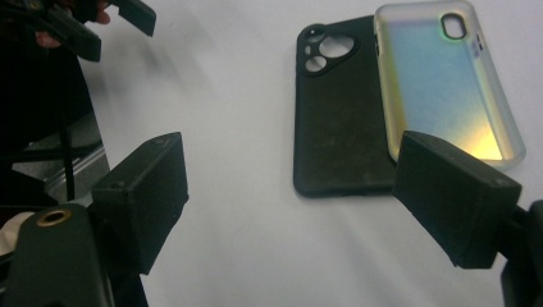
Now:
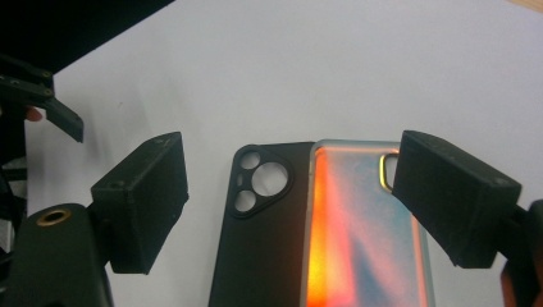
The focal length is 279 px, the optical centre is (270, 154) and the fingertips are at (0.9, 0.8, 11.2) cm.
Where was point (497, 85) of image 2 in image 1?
out of view
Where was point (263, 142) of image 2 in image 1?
[325, 22]
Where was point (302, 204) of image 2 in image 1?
[371, 58]
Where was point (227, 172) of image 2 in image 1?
[291, 52]
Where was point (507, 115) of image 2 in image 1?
out of view
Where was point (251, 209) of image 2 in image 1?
[323, 68]
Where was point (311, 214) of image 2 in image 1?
[381, 63]
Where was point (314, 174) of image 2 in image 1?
[378, 35]
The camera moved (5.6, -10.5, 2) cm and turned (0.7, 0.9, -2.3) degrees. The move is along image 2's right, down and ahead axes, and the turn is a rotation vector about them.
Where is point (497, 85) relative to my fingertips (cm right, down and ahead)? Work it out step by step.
In image 1: out of view, so can't triangulate
Depth by eye ≈ 20.7 cm
Right of the camera ≈ 17.1 cm
Down from the camera ≈ -5.2 cm
Offset = (right, down, depth) - fingertips = (17.1, -5.2, 20.7) - (0.9, 0.8, 11.2) = (16.2, -6.0, 9.5) cm
Between the fingers? no
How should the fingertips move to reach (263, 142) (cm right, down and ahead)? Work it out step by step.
In image 1: (325, 22)
Lens distortion: small
Without the rotation = (325, 22) rotated by (-0.7, -0.9, 2.3) degrees = (325, 29)
Shift in y = 29 - 142 = -113 px
Pixels from centre = 29 - 154 = -125 px
Depth = (focal length × move down - pixels from centre × move ahead) / shift = (279 × (-10.5) - (-125) × 2) / (-113) = (-2929.5 - (-250)) / (-113) = -2679.5 / (-113) = 23.7 cm
Right of the camera = (x - centre x) × depth / focal length = (263 - 270) × 23.7 / 279 = -0.6 cm
Down from the camera = (y - centre y) × depth / focal length = (142 - 154) × 23.7 / 279 = -1.0 cm
Offset = (right, down, depth) - fingertips = (-0.6, -1.0, 23.7) - (0.9, 0.8, 11.2) = (-1.5, -1.8, 12.5) cm
Between the fingers? no
